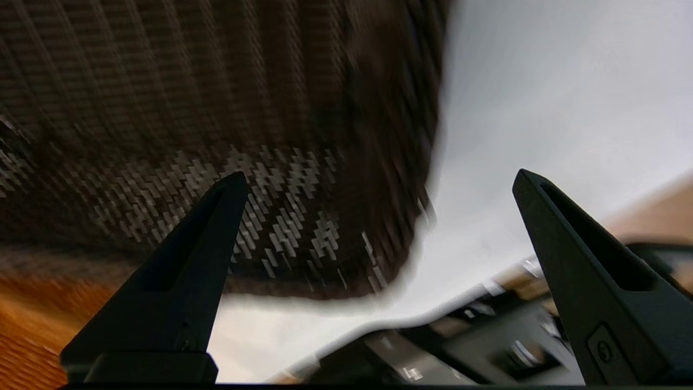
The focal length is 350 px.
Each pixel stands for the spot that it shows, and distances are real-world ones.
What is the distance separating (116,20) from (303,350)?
34.7cm

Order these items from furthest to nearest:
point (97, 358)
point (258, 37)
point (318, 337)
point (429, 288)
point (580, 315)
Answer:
point (318, 337) > point (429, 288) > point (258, 37) > point (580, 315) > point (97, 358)

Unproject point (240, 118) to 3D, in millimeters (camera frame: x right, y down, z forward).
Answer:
(-70, -52, 230)

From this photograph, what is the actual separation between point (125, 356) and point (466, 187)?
25.3 centimetres

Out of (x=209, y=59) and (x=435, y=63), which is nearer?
(x=435, y=63)

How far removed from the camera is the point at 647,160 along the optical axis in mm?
243

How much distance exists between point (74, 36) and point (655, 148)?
0.39 meters

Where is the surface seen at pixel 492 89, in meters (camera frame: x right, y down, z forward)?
(0.097, -0.072, 0.233)

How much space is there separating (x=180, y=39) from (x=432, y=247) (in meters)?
0.24

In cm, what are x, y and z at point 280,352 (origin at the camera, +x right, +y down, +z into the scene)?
(-7.7, 17.9, 40.1)

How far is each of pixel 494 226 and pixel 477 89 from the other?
115 mm

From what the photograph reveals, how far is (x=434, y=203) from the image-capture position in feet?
0.93

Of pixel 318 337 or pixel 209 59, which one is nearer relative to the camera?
pixel 209 59

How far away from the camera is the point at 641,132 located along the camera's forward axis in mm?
235

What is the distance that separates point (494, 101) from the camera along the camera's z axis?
237 millimetres

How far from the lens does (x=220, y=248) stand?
10.1cm

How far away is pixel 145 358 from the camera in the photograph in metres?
0.06

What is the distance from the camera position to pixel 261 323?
0.38 meters

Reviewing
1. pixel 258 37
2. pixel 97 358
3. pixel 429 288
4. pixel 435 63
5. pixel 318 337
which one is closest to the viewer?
pixel 97 358

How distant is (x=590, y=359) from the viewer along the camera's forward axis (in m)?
0.08

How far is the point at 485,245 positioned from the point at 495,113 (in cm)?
11.3

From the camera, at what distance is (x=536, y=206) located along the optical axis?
107 millimetres

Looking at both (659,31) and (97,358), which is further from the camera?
(659,31)
